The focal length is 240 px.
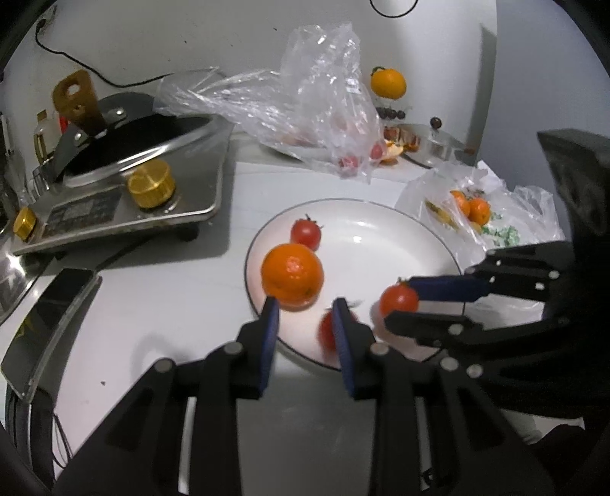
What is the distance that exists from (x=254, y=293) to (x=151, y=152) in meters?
0.20

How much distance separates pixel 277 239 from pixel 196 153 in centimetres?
13.0

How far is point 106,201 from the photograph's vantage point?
16.1 cm

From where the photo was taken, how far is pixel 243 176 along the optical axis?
35.1 cm

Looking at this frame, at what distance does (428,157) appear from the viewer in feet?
1.35

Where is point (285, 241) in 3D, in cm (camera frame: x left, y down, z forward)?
(1.6, -0.5, 20.6)

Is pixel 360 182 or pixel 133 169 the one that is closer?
pixel 133 169

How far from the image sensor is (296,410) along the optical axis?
0.386 ft

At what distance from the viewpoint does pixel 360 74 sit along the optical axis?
330 millimetres

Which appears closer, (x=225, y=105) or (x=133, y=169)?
(x=133, y=169)

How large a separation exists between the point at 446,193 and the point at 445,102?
2.425ft

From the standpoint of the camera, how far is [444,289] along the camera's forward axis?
0.14 m

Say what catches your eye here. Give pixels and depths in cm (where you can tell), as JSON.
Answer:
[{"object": "orange", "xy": [292, 276], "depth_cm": 14.5}, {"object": "tomato", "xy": [327, 331]}]

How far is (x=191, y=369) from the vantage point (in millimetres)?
71

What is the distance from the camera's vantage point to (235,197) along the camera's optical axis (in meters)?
0.30

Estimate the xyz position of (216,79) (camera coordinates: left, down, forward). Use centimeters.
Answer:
(17.1, -32.8, 35.1)

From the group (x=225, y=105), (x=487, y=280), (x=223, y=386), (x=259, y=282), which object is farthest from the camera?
(x=225, y=105)

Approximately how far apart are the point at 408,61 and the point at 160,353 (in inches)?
34.98
